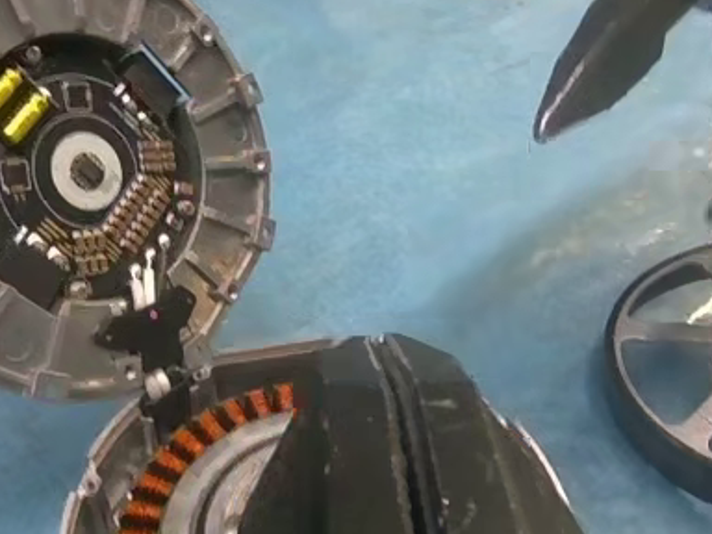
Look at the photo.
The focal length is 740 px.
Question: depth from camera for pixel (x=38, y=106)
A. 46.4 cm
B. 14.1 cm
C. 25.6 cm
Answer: B

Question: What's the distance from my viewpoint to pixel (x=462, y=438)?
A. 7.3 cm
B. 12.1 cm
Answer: A

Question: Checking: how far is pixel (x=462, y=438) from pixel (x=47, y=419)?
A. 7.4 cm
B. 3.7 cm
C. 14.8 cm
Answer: C

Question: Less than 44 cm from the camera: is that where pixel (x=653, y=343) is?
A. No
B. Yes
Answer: B

